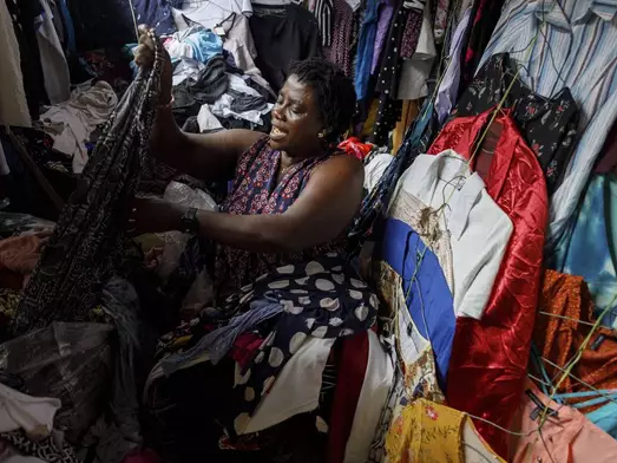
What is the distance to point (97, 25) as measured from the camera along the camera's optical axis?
341 cm

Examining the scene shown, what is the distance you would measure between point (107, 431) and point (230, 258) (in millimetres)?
626

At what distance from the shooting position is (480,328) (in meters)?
1.29

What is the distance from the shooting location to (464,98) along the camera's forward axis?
196 centimetres

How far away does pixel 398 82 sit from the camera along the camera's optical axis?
106 inches

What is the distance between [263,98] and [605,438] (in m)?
2.90

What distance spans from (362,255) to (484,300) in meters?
0.62

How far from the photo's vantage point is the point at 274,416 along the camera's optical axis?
1.29m

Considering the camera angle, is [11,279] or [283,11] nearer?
[11,279]

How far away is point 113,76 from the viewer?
3381 millimetres

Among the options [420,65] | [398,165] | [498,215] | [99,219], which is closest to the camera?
[99,219]

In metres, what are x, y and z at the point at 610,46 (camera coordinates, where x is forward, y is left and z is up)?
(1.39, -0.90, 0.55)

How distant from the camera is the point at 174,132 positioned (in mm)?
1621

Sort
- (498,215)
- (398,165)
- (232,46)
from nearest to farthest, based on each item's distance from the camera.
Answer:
(498,215) → (398,165) → (232,46)

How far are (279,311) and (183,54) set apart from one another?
2703 mm

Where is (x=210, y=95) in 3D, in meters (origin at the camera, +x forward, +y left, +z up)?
(3.29, 0.67, 0.94)

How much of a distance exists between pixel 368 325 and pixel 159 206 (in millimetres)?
680

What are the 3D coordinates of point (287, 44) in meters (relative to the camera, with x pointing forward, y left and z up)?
(3.74, 0.16, 1.46)

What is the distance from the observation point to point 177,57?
3.43 m

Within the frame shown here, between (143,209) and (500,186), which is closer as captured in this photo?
(143,209)

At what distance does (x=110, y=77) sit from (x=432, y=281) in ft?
9.45

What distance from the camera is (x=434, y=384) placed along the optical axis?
4.18ft

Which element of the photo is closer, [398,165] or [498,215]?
[498,215]
